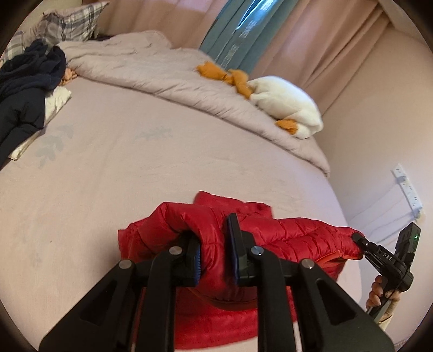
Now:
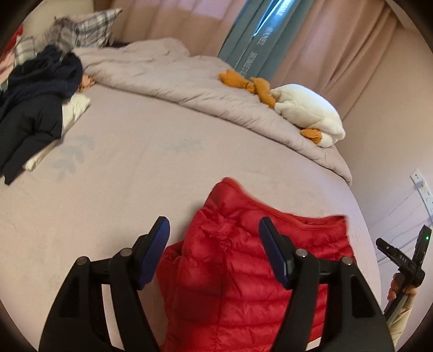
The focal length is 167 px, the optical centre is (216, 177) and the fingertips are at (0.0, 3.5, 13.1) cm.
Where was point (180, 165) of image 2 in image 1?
[149, 151]
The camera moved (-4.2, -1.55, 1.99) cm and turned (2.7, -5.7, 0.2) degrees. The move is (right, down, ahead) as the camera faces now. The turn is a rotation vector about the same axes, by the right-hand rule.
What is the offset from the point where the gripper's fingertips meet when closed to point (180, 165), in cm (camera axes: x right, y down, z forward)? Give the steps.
Match in image 1: (149, 151)
Lens distortion: too large to triangulate
Estimated depth: about 37.4 cm
Right of the camera: about -8.4 cm
Down from the camera: about -2.8 cm
From the fingertips = (right, down, depth) - fingertips = (-8.4, -2.8, 37.4) - (0.0, 3.5, 13.1) = (-8.4, -6.3, 24.3) cm
Would closing now pinch that exact spot? no
